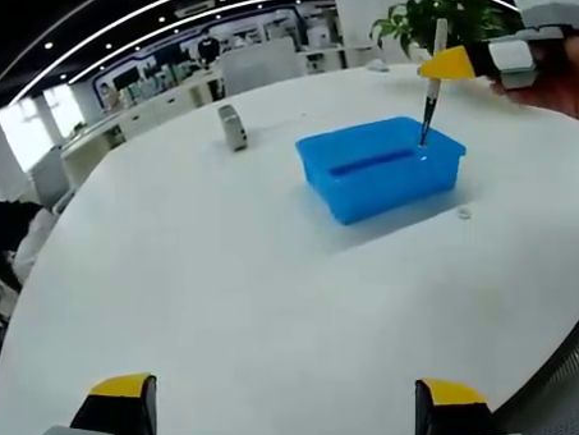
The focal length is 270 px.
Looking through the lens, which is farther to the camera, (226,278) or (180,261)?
(180,261)

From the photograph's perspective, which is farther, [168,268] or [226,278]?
[168,268]

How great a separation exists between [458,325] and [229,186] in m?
0.335

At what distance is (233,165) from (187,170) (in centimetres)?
10.6

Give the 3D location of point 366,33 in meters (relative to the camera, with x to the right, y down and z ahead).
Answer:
(0.811, -1.996, 2.331)

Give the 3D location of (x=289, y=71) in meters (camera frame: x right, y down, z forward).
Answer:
(0.002, -0.864, 1.421)

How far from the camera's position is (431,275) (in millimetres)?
198

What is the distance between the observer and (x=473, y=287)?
179 mm

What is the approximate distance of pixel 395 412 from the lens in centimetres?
12.5

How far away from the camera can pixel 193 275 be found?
0.849 feet

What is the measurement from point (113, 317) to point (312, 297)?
21.8 centimetres

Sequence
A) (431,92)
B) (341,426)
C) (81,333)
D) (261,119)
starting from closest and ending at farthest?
(341,426), (431,92), (81,333), (261,119)

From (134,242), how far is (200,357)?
225 millimetres

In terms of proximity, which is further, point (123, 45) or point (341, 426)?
point (123, 45)

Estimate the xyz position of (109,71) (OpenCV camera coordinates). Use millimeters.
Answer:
(-3217, -2777, 3565)

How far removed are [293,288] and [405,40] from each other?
2.393 ft

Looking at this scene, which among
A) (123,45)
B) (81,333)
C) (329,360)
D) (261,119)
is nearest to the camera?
(329,360)

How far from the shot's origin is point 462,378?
0.128 m

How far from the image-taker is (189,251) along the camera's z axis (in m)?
0.290

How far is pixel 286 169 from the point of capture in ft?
1.269

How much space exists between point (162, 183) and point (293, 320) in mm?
387

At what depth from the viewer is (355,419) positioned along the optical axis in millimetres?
129

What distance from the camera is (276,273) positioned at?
0.782ft
